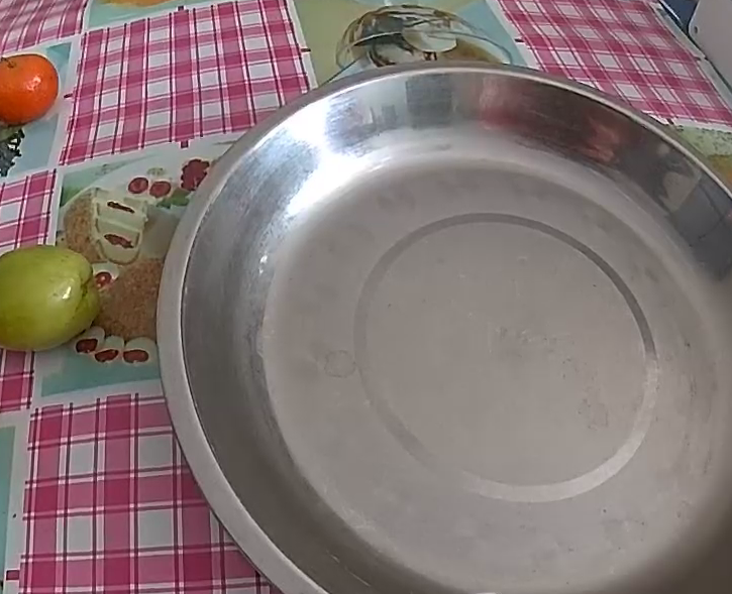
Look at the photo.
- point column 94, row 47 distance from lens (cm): 32.2
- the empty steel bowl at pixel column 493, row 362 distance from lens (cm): 21.4
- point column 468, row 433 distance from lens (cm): 19.9
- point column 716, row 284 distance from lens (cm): 22.9
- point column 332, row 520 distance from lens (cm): 17.7
